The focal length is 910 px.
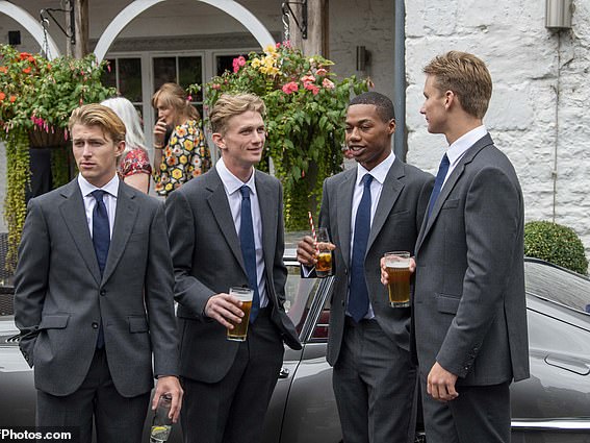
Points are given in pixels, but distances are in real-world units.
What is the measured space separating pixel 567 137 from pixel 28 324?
4781 mm

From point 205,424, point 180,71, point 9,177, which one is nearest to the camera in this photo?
point 205,424

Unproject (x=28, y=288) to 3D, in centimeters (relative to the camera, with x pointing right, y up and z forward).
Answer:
(-95, -24, 324)

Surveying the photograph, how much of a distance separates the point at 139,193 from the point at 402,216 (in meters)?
1.06

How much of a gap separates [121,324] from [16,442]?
1323 mm

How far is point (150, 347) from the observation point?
339 cm

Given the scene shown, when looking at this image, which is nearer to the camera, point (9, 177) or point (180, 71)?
point (9, 177)

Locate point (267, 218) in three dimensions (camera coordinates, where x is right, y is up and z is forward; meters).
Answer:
(-0.11, 0.01, 3.81)

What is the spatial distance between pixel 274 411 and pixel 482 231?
146 centimetres

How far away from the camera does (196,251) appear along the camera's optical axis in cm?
370

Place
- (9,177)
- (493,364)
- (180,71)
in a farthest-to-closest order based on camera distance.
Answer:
1. (180,71)
2. (9,177)
3. (493,364)

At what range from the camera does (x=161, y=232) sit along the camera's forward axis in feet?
11.1

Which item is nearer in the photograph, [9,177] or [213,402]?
[213,402]

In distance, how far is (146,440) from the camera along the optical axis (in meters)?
4.08

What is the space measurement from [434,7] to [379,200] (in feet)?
12.3

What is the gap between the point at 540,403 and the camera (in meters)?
3.72

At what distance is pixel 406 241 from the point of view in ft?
12.1

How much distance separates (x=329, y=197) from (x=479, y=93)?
3.27 ft

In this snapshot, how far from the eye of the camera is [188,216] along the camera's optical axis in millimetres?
3682

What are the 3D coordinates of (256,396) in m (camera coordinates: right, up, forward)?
(-0.16, -0.72, 3.73)

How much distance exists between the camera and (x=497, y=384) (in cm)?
309

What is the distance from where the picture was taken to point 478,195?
9.95ft

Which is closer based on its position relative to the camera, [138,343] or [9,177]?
[138,343]
